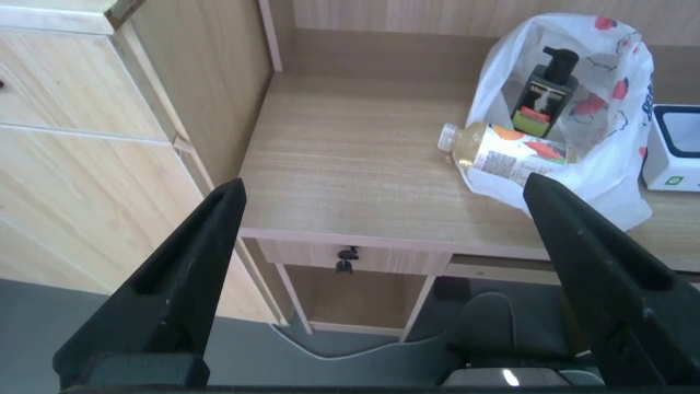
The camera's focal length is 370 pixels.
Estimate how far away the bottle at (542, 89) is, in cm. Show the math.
Real span ≈ 5.8 cm
Edge pixels: (527, 81), (567, 102)
Span in the image = √((567 - 527)² + (102 - 81)²) = 45 px
Distance = focal length · real span / span in the image = 370 · 5.8 / 45 = 47.7 cm
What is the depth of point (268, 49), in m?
0.61
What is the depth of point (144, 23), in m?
0.32
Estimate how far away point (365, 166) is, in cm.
51.5
